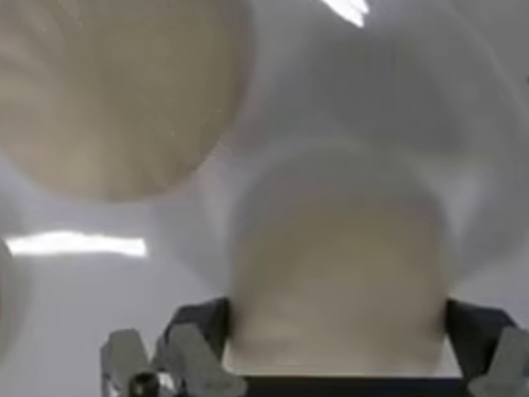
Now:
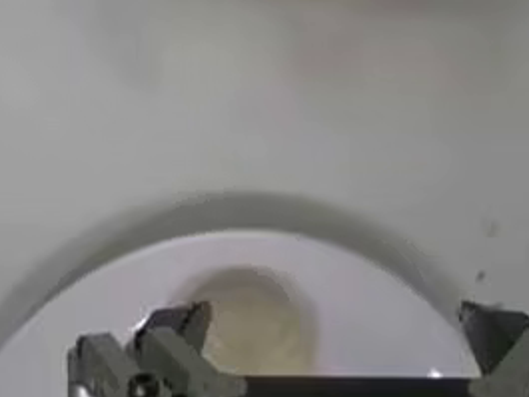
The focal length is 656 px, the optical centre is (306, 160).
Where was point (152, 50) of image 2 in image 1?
out of view
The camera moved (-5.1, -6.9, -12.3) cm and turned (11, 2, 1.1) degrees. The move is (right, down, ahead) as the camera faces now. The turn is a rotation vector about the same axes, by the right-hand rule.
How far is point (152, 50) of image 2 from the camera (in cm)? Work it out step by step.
Same point in image 1: out of view, so can't triangulate
Estimated depth ≈ 36.3 cm
